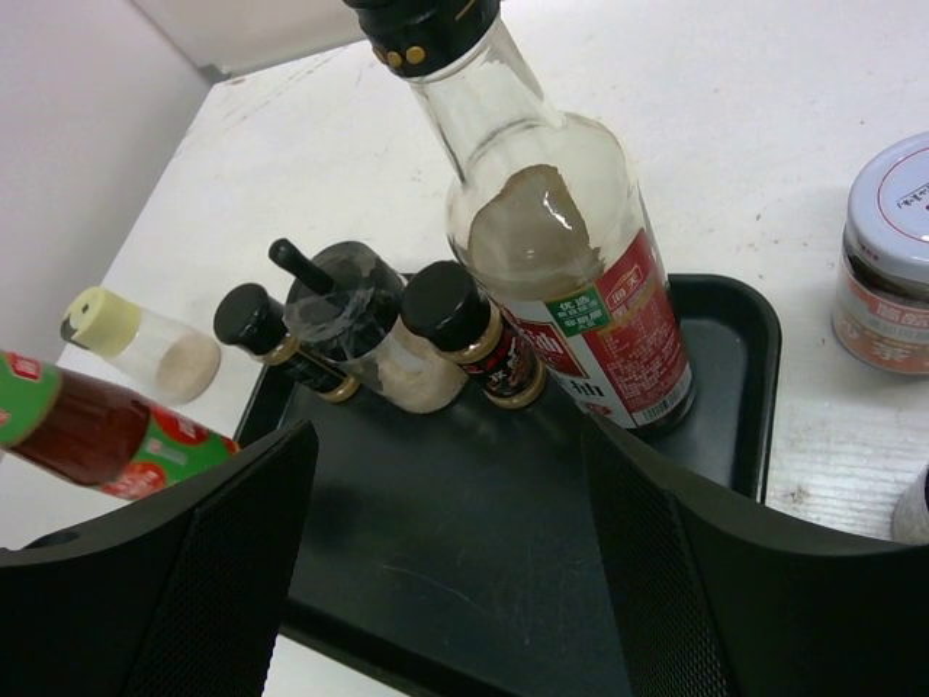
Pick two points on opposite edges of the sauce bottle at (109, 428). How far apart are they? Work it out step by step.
Physical size ≈ 5.0 cm
Edge pixels: (90, 485), (123, 387)
Size in the image = sqrt((123 - 90)^2 + (485 - 387)^2) = 103 px
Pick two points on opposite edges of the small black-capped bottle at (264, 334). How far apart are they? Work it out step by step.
Physical size ≈ 10.5 cm
Edge pixels: (224, 298), (336, 401)
Size in the image = sqrt((336 - 224)^2 + (401 - 298)^2) = 152 px
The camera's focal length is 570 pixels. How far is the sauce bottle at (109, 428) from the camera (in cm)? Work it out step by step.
Depth = focal length * physical size / size in the image = 570 * 5.0 / 103 = 27.7 cm
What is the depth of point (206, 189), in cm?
65.0
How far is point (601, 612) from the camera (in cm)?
27.6
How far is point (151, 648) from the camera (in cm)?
7.3
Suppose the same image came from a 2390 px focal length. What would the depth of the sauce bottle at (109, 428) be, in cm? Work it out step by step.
Depth = focal length * physical size / size in the image = 2390 * 5.0 / 103 = 116.0 cm
